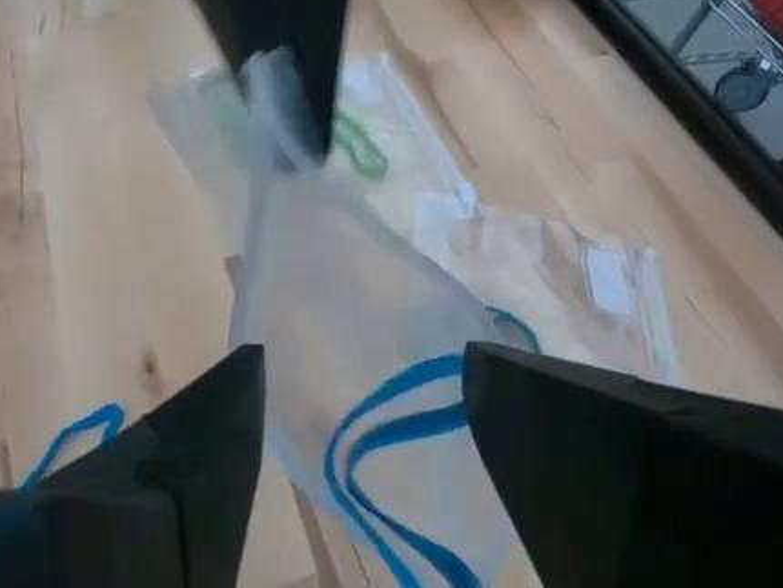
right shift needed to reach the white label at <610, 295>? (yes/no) yes
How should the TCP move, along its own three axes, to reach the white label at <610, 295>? 6.5 inches right, then 3.3 inches down, then 8.7 inches forward
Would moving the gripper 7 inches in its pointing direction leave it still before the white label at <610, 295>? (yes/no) yes
